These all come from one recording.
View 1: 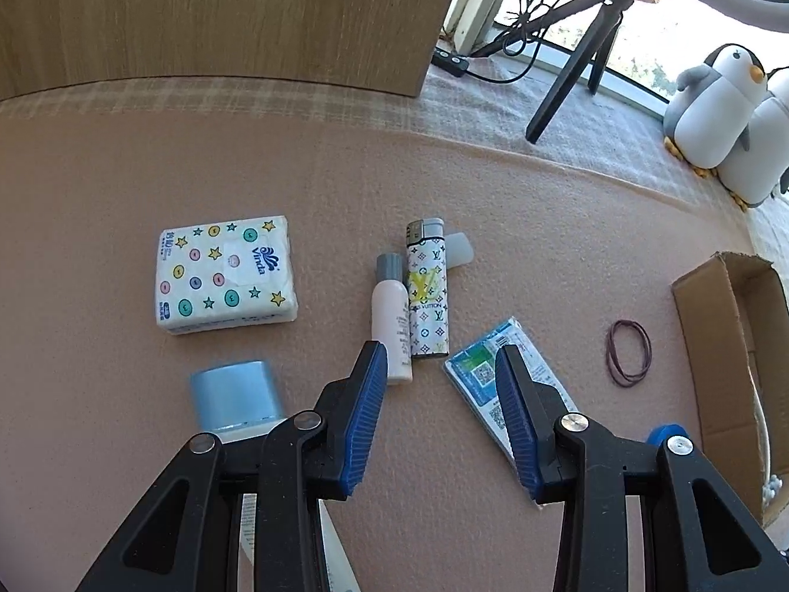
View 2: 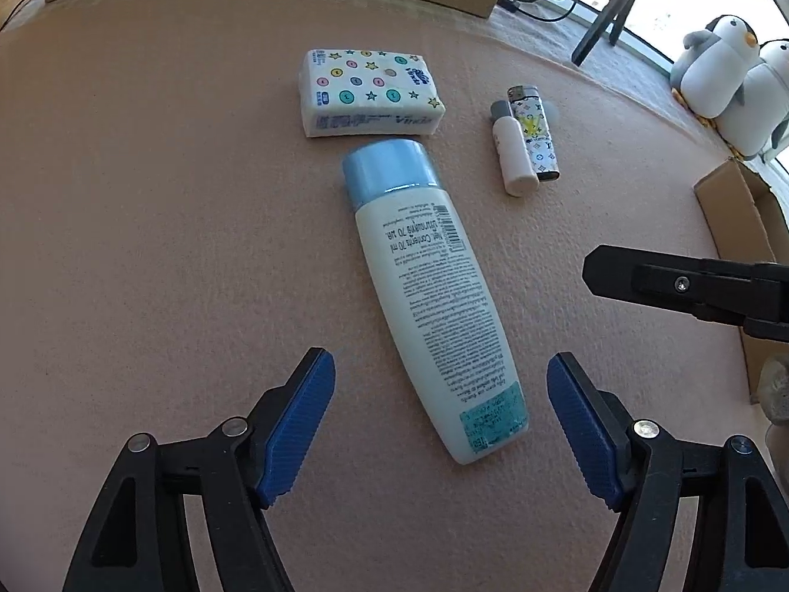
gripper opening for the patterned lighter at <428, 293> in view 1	2.2 cm
